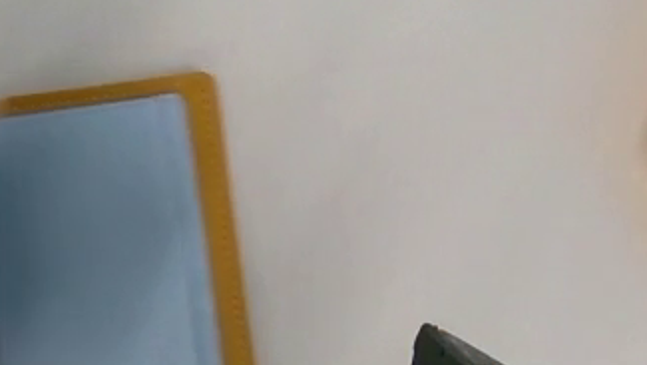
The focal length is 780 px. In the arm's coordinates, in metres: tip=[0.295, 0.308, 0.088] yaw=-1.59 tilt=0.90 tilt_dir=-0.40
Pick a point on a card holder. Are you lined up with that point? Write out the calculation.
Card holder: at (74, 204)
Where the gripper would land if it went straight down: (94, 302)
Gap right in the picture ~ -0.005 m
Gap up in the picture ~ 0.026 m
Picture right, in the arm's axes = (cos(yaw), sin(yaw)) = (cos(-1.59), sin(-1.59)) = (-0.019, -1.000)
Picture up, in the arm's axes = (-sin(yaw), cos(yaw)) = (1.000, -0.019)
Move = gap right * picture right + gap up * picture up = -0.005 * (-0.019, -1.000) + 0.026 * (1.000, -0.019) = (0.026, 0.005) m
Goal = tip + move = (0.295, 0.308) + (0.026, 0.005) = (0.321, 0.313) m
Length of the move = sqrt(0.026**2 + 0.005**2) = 0.026 m
Lined up (within 0.02 m)? 0.026 >= 0.02, so no
